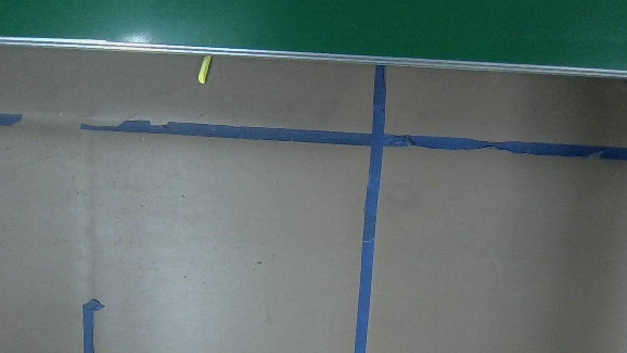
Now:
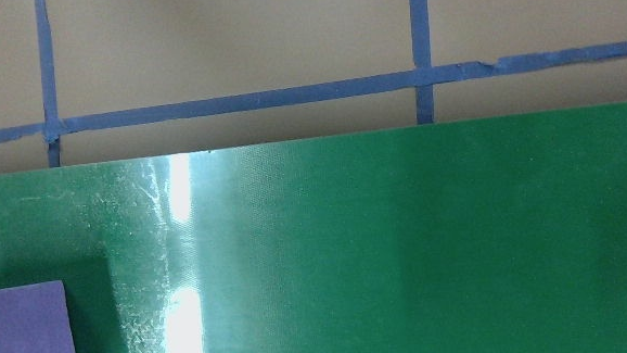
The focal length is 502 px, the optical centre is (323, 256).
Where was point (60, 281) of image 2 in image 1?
out of view
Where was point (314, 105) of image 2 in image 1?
out of view
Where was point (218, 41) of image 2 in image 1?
out of view
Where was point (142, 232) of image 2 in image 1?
out of view
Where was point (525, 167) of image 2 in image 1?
out of view
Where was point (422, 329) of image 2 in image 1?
out of view
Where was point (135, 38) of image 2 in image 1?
out of view
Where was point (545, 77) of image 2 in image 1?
out of view
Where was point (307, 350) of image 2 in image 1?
out of view
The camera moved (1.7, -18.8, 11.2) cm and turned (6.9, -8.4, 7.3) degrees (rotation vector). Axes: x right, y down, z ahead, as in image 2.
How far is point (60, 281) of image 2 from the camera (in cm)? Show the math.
Same point in image 1: out of view, so can't triangulate
Estimated depth: about 26.4 cm
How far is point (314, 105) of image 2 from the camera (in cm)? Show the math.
Same point in image 1: out of view, so can't triangulate
Estimated depth: about 30.2 cm
